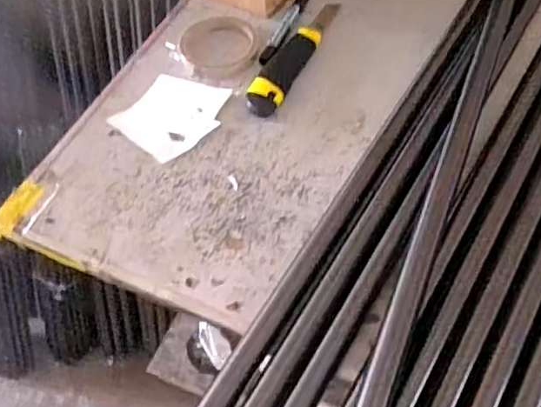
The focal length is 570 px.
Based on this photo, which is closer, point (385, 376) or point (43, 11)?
point (385, 376)

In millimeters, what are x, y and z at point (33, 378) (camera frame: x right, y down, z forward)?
(-539, 398, 1291)

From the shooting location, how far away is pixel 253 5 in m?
0.68

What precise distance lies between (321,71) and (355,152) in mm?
117

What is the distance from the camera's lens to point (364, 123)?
23.29 inches

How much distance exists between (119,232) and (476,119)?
35.5 cm

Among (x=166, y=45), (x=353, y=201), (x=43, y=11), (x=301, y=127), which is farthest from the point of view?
(x=43, y=11)

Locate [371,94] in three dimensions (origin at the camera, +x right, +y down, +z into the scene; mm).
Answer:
(110, -118, 612)

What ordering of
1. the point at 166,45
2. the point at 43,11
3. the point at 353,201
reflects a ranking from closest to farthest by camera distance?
the point at 353,201, the point at 166,45, the point at 43,11

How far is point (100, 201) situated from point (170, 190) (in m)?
0.07

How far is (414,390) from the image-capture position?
423mm

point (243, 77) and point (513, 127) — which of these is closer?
point (513, 127)

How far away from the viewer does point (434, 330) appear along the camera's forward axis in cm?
44.7

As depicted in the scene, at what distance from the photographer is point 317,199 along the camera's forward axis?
1.782 feet

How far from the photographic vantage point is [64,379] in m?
1.29

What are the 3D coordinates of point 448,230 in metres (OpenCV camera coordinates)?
(0.156, 0.023, 0.496)

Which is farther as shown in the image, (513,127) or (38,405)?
(38,405)

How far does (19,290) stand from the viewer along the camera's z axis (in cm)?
120.4

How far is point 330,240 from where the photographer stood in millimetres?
498

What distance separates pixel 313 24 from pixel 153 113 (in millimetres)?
220

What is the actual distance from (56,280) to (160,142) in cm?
74.1

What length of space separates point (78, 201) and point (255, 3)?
0.32m

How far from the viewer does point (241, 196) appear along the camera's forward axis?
1.794 ft
